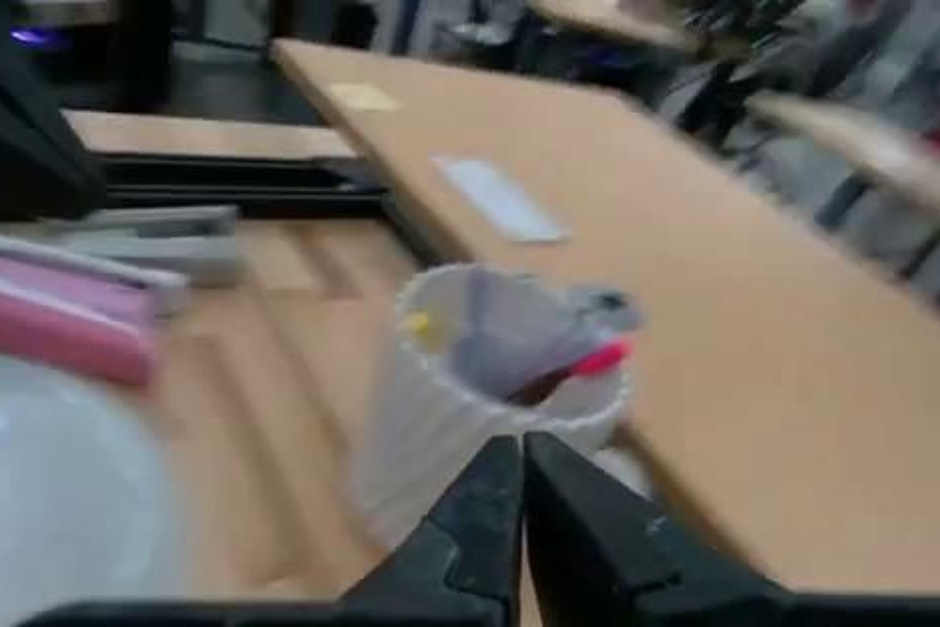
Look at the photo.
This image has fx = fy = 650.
1. In 3D, how far are the fingertips from the white ribbed pen cup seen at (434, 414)?
roughly 0.164 m
